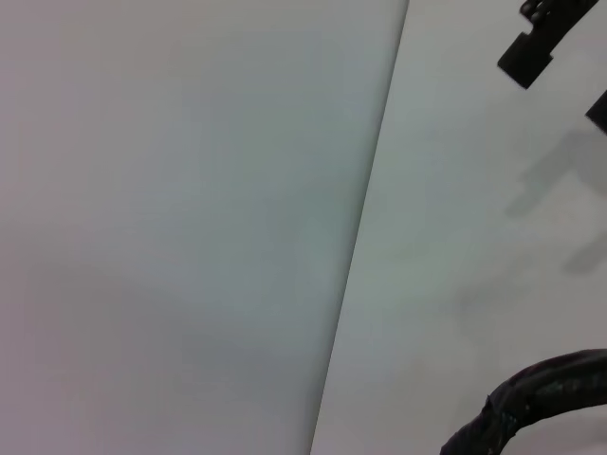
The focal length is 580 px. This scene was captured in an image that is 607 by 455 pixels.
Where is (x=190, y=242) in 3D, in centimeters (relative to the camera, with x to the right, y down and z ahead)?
(-7.0, 0.8, 37.8)

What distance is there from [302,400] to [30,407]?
8.39 inches

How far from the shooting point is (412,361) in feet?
1.380

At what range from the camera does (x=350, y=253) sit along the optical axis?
51.9cm

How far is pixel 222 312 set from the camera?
39.4 cm

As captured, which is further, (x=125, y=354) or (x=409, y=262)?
(x=409, y=262)

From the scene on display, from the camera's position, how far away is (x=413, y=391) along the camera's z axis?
0.408 m

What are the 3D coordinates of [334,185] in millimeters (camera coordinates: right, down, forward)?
(33, -40, 511)

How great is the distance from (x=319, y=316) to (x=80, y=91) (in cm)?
25.3

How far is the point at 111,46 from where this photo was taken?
34.5cm

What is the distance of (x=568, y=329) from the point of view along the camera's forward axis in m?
0.365

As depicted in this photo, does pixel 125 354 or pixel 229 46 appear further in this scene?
pixel 229 46

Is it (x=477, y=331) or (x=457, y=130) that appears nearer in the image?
(x=477, y=331)

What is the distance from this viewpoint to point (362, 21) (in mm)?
573

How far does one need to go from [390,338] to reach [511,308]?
0.305 ft

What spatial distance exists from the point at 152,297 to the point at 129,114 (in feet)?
0.367

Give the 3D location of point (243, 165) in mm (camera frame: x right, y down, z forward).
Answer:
(-39, -47, 423)

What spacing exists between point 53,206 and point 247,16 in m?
0.219

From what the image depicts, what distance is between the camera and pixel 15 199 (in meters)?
0.294

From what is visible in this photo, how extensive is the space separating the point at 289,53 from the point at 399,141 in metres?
0.140

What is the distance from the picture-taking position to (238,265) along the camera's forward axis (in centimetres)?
41.0
